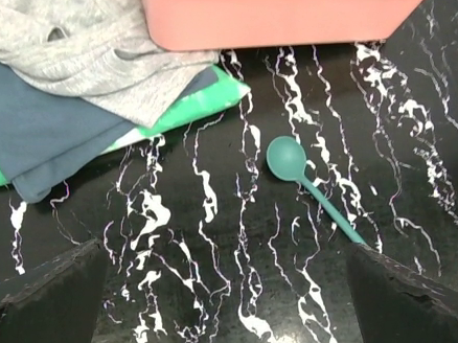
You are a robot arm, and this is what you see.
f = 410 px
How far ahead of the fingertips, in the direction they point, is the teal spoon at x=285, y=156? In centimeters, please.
Around 21 cm forward.
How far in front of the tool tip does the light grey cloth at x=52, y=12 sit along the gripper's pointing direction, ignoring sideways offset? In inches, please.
13 in from the fingertips.
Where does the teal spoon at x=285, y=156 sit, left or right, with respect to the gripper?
Looks like right.
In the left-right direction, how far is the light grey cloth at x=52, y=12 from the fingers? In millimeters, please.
180 mm left to line up with the light grey cloth at x=52, y=12.
